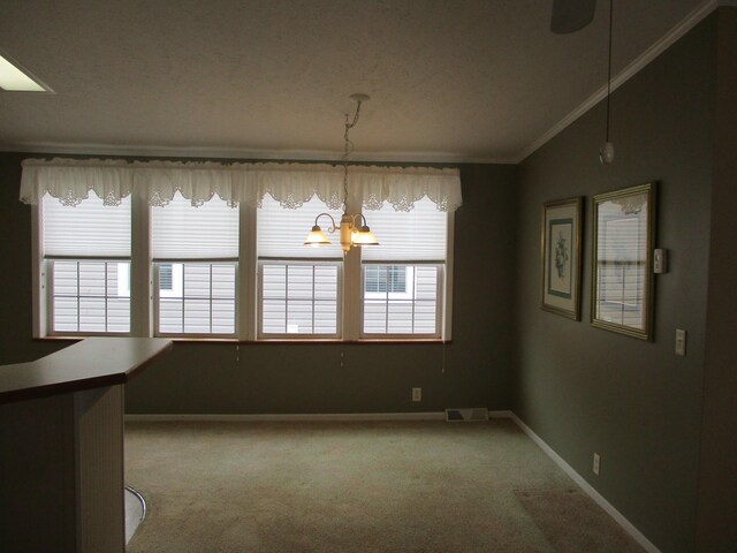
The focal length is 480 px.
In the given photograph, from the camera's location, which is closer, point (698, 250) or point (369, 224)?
point (698, 250)

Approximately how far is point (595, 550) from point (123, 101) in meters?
3.77

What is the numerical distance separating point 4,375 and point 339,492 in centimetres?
201

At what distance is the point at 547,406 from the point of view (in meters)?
3.69

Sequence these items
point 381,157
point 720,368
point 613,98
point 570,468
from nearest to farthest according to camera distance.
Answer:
point 720,368
point 613,98
point 570,468
point 381,157

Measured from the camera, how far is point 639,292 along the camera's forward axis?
8.21 ft

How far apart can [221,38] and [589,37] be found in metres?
1.66

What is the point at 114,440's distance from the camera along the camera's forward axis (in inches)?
83.0

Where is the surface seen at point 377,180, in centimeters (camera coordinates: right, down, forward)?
(8, -84, 420)

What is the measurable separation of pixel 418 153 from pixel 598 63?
1.97 m

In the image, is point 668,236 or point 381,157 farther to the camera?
point 381,157

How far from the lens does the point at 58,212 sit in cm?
423

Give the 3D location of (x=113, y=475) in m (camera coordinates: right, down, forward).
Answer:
(-1.12, 0.87, 2.09)

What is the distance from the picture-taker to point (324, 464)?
346cm

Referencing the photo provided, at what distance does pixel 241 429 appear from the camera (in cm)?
414

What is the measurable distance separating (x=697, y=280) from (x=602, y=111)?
130 centimetres

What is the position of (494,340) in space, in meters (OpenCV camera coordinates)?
(1.18, 0.60, 4.48)

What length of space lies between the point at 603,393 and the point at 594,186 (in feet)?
4.21

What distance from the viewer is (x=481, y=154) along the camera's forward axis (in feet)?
14.0

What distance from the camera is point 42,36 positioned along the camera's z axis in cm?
218

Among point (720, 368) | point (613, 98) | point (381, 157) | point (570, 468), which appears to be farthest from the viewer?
point (381, 157)

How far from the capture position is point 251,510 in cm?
282
